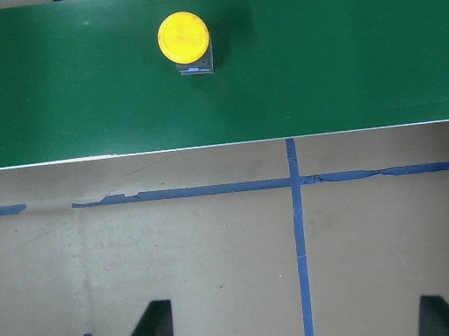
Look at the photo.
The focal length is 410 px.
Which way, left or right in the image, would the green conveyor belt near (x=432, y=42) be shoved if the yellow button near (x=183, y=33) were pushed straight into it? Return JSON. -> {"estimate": "right"}
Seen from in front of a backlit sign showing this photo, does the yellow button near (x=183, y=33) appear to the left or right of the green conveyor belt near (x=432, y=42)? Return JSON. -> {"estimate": "left"}
